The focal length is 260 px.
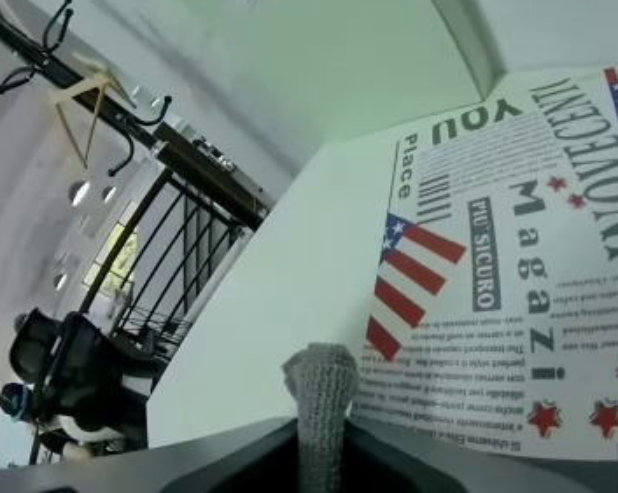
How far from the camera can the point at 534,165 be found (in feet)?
0.344

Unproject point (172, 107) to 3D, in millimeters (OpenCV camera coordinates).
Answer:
(-551, -581, 991)

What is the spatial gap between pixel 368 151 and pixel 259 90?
38.3 centimetres

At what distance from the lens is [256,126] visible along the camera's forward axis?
0.736 metres

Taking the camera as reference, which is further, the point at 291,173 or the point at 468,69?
the point at 291,173

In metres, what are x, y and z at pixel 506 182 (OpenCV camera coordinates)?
(0.095, -0.034, 0.112)

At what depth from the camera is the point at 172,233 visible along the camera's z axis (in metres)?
3.371

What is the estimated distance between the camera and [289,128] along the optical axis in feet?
2.076

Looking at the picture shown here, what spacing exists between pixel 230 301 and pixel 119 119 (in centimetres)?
56.9

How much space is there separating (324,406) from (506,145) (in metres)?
0.158

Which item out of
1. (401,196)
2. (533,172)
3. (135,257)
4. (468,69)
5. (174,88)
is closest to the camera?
(533,172)

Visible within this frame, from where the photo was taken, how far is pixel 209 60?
0.557 m

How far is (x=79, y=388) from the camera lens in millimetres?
1103

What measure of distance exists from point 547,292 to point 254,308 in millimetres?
246

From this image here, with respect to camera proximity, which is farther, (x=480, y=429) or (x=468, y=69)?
(x=468, y=69)

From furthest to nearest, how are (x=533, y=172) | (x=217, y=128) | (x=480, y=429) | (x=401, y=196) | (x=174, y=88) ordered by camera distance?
(x=217, y=128) > (x=174, y=88) > (x=401, y=196) > (x=533, y=172) > (x=480, y=429)

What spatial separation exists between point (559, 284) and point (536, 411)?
45 millimetres

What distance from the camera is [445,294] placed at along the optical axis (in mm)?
103

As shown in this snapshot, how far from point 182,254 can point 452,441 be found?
3.714 metres

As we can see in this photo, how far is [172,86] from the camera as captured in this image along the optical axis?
80.6 centimetres

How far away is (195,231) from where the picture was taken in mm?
3429

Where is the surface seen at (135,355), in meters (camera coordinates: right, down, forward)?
(-1.040, 0.613, 1.332)

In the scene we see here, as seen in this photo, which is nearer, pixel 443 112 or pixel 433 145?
pixel 433 145
